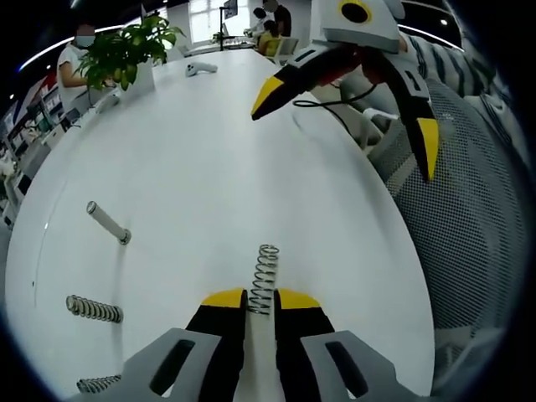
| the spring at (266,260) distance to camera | 14 centimetres |
